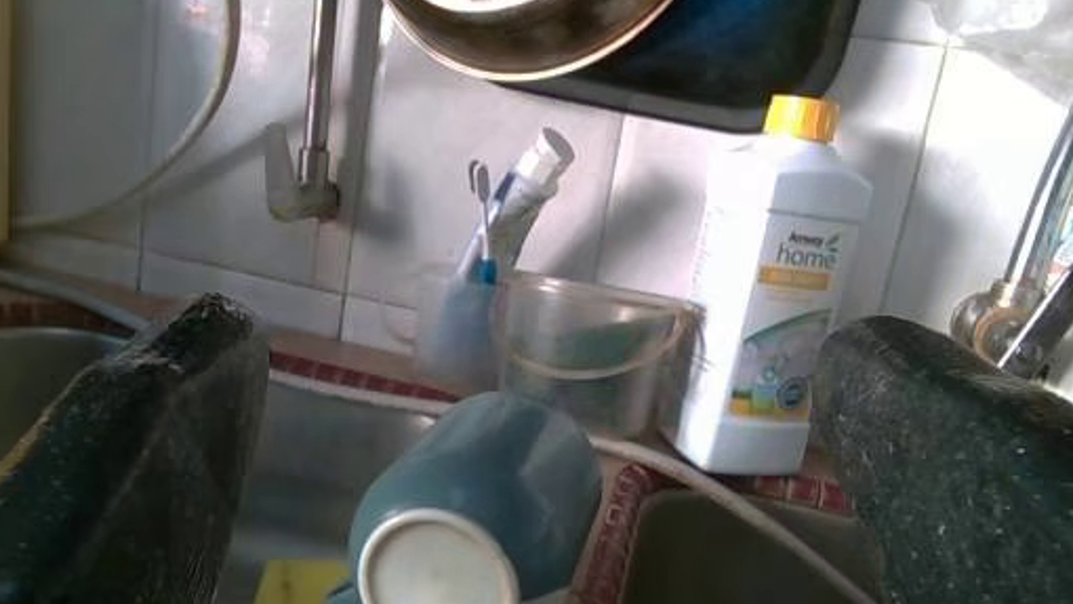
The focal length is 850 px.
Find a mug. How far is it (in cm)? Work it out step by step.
Position in the image: (468, 537)
Endpoints: (367, 493), (575, 566)
Size in pixels = sqrt((575 - 367)^2 + (566 - 493)^2) = 220 px
True size: about 7.7 cm
Depth = focal length * true size / size in pixels = 850 * 7.7 / 220 = 29.8 cm
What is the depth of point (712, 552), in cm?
51.2
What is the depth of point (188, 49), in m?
0.67
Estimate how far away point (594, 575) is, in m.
0.38
